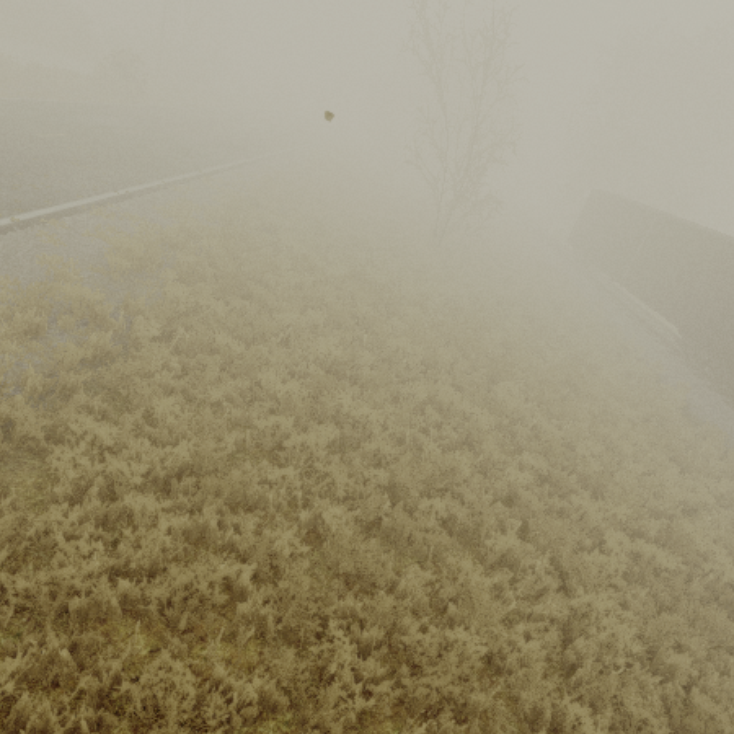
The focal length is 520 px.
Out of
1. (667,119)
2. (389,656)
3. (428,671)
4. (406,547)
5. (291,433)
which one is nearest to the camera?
(428,671)

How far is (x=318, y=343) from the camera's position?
11.1 meters

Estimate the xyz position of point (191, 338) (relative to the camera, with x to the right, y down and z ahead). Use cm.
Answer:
(-305, -52, 961)

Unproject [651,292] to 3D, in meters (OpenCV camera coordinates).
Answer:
(12.70, -3.31, 21.91)

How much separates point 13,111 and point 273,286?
511 inches

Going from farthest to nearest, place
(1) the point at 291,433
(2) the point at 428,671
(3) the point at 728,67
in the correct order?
(3) the point at 728,67 > (1) the point at 291,433 > (2) the point at 428,671

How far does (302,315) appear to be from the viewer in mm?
12137

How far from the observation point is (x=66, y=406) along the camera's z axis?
7018 millimetres

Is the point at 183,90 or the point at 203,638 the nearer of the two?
the point at 203,638

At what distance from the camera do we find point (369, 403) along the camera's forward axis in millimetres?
9680

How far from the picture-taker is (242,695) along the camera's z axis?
15.8 ft

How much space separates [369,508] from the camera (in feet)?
24.0

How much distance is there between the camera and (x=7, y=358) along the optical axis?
302 inches

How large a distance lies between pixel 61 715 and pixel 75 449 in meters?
2.78

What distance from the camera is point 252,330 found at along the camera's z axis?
10950 millimetres

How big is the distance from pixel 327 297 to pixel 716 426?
38.7 ft

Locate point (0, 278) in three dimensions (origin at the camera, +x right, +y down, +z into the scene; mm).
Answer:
(-6186, -1543, 9586)

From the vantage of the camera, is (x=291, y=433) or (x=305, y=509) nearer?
(x=305, y=509)

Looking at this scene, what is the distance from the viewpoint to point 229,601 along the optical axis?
5915 millimetres

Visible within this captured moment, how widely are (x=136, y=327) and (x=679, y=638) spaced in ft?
31.5

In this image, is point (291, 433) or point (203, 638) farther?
point (291, 433)
